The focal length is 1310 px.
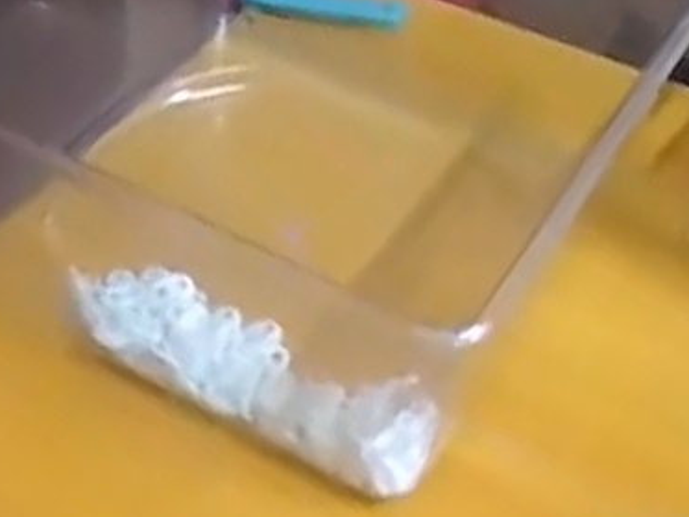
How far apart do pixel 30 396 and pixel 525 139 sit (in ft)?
0.996

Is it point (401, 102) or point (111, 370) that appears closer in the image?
point (111, 370)

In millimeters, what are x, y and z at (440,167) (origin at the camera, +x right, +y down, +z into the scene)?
(52, -50, 708)

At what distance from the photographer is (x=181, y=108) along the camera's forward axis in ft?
2.351

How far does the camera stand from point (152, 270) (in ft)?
2.057

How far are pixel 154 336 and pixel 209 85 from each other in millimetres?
197

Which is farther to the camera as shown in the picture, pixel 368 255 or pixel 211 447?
pixel 368 255

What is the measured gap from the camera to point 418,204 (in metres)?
0.692

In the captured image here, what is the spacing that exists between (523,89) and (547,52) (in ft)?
0.109

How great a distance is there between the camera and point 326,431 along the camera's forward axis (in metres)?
0.550

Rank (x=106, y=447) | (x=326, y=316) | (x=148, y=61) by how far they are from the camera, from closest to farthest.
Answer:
(x=106, y=447) < (x=326, y=316) < (x=148, y=61)

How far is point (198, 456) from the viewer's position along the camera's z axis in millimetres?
577

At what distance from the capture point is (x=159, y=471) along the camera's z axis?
22.52 inches

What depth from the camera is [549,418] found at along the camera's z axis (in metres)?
0.598

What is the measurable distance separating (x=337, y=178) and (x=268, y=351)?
13.2 cm

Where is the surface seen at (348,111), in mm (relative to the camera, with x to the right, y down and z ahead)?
(2, -83, 732)

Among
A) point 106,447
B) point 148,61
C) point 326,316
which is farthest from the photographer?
point 148,61

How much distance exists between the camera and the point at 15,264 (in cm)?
62.8

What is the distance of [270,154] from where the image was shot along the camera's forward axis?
70.4 cm

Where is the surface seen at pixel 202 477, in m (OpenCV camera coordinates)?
(-0.062, 0.095, 0.570)

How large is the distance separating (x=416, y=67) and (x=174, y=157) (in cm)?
15.5

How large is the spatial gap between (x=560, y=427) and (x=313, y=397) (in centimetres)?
11.5
